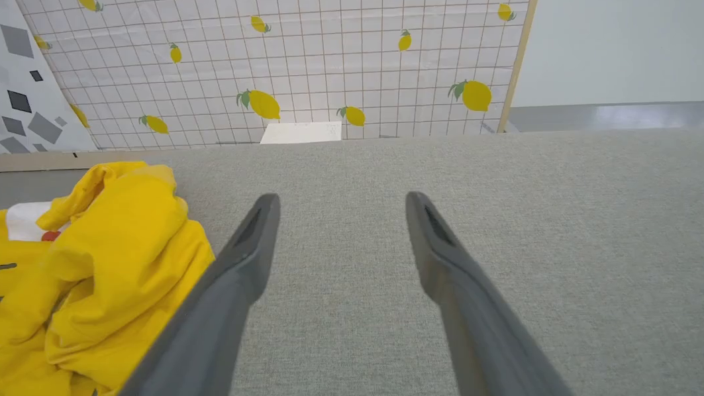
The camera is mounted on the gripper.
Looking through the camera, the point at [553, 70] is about 101.9 cm away.
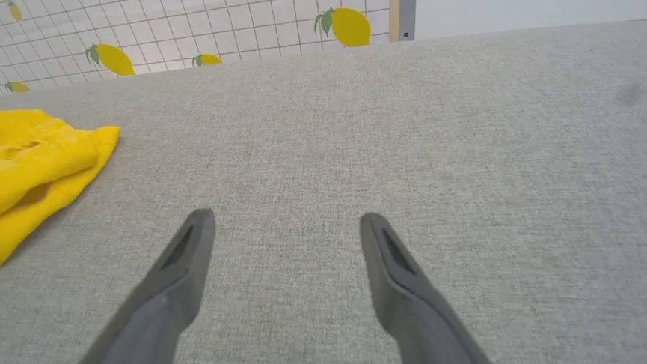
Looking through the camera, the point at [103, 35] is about 82.8 cm away.
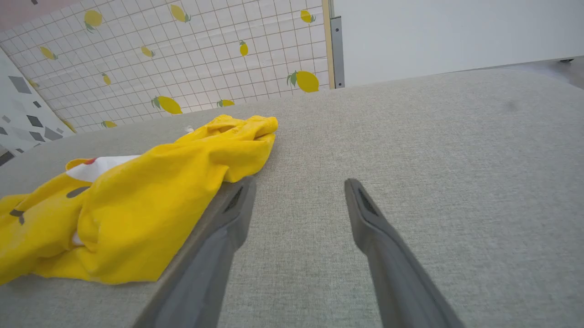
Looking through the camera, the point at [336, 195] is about 18.1 cm away.
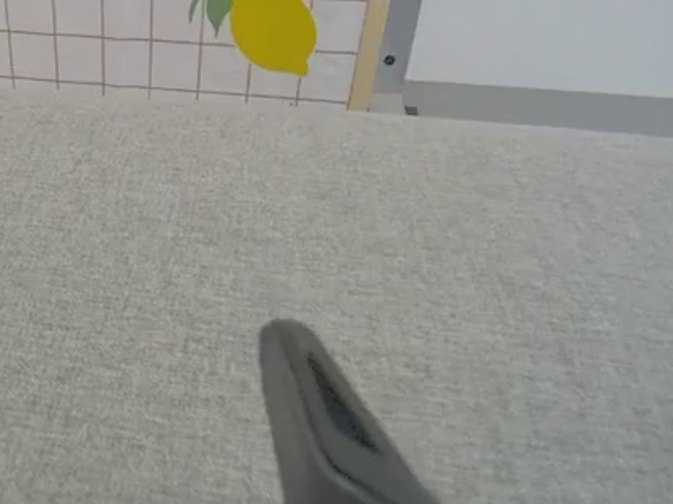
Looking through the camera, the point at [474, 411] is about 17.1 cm away.
